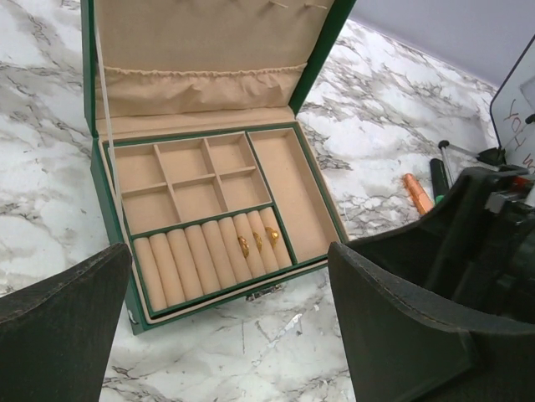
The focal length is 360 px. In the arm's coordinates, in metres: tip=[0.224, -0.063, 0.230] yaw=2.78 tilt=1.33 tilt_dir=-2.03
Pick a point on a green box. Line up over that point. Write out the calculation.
Green box: pixel (160, 136)
Spot straight below the gripper: (155, 310)
Offset right in the picture ≈ -0.012 m
Offset up in the picture ≈ 0.160 m
Picture right, in the arm's axes = (cos(yaw), sin(yaw)) = (cos(2.78), sin(2.78)) = (-0.935, 0.354)
Picture up, in the arm's axes = (-sin(yaw), cos(yaw)) = (-0.354, -0.935)
Move = offset right × picture right + offset up × picture up = -0.012 × (-0.935, 0.354) + 0.160 × (-0.354, -0.935) = (-0.045, -0.154) m
Goal = tip + move = (0.224, -0.063) + (-0.045, -0.154) = (0.179, -0.217) m
Length of the move = √((-0.045)² + (-0.154)²) = 0.160 m
Lined up to begin with (within 0.02 m)? 0.160 ≥ 0.02, so no
